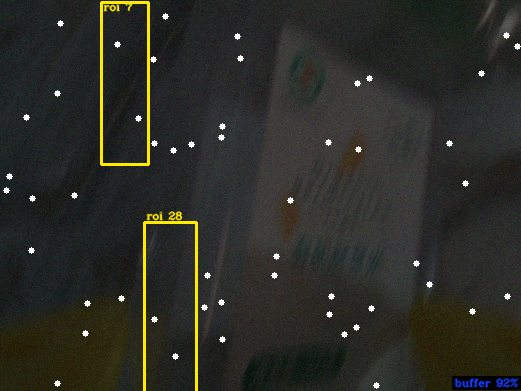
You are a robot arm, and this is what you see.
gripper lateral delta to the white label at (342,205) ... Right: 22 millimetres.
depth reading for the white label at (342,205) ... 98 millimetres.
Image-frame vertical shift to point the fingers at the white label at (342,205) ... Up.
